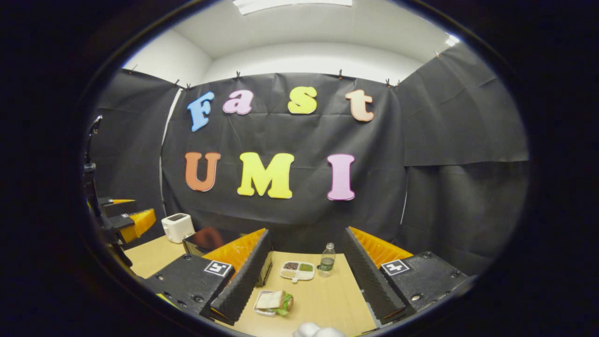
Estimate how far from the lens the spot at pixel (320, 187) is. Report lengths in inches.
34.9
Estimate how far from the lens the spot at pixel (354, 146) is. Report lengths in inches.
34.8
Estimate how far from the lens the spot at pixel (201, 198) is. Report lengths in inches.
35.9
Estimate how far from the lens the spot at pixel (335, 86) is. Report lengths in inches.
36.4
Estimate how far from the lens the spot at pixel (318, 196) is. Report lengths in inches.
34.8
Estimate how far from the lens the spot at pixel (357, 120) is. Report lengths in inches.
35.6
